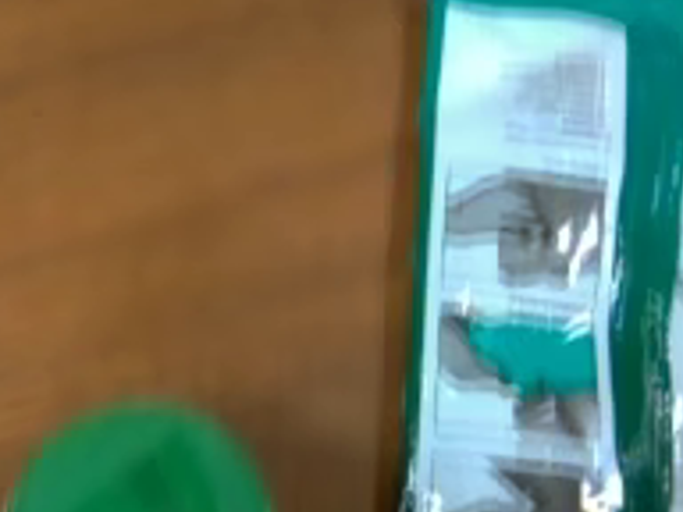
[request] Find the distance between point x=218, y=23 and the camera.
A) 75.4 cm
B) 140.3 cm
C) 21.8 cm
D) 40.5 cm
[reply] D
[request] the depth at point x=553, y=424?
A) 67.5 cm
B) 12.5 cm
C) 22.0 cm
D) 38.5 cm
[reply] D
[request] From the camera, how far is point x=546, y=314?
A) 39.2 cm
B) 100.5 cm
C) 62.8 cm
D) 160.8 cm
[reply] A
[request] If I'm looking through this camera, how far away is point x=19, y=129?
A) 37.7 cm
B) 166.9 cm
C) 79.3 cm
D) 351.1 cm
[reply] A
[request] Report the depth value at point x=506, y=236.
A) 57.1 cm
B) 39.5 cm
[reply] B
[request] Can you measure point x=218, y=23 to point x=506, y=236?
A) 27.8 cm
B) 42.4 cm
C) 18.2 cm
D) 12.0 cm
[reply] D
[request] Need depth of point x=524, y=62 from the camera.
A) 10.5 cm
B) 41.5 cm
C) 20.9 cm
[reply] B
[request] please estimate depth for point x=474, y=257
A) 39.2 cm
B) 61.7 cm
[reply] A
